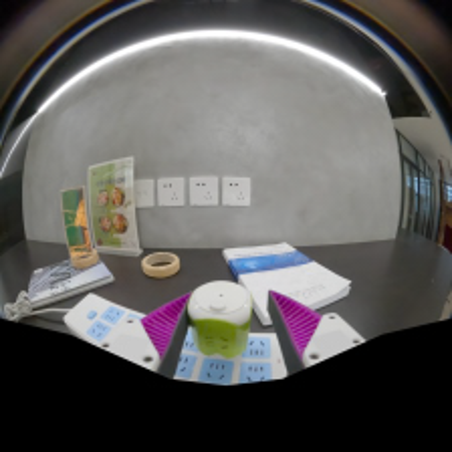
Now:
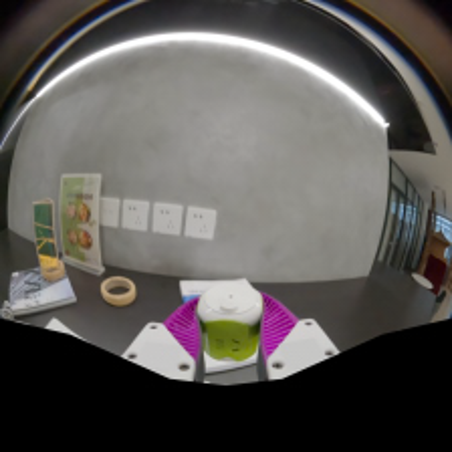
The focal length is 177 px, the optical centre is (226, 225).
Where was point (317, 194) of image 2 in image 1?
[337, 157]
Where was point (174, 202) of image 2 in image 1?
[209, 175]
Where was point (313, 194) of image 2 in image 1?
[334, 157]
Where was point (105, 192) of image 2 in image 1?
[138, 175]
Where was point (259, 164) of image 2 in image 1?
[281, 133]
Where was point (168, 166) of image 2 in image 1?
[199, 142]
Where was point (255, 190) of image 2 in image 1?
[282, 156]
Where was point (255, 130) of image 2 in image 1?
[271, 104]
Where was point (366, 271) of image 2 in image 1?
[393, 234]
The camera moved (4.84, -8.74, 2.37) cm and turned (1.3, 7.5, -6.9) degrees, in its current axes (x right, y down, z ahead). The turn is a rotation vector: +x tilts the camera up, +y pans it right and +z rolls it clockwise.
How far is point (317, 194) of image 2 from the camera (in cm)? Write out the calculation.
In image 1: (337, 157)
Lens distortion: too large to triangulate
Estimated depth ≈ 56.8 cm
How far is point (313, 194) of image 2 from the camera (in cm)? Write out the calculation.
In image 1: (334, 157)
Lens distortion: too large to triangulate
Estimated depth ≈ 56.6 cm
